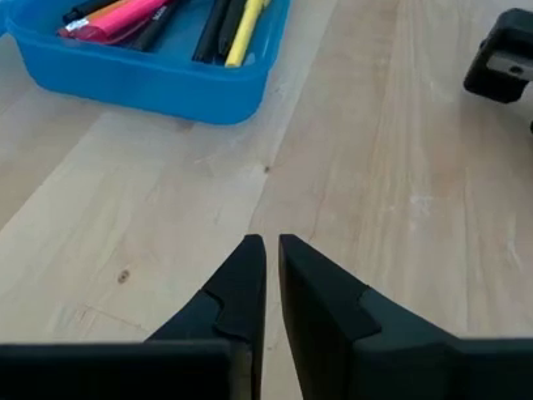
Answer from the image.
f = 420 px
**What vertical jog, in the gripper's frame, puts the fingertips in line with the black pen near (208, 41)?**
0.044 meters up

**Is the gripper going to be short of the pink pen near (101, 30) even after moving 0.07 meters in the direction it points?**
yes

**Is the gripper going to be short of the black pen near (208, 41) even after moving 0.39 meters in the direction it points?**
no

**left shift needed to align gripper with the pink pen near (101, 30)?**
yes

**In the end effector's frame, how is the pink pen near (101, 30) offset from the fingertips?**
0.084 meters left, 0.050 meters up, 0.159 meters forward

